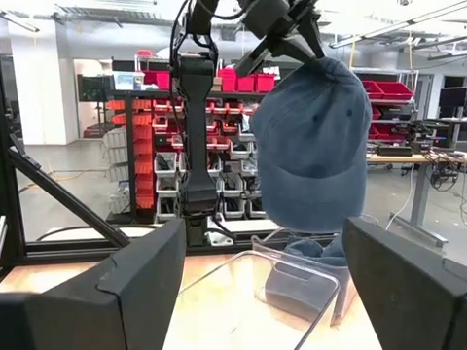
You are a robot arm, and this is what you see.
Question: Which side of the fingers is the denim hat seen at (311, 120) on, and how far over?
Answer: right: 0.097 m

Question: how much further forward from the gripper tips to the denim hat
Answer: 0.332 m

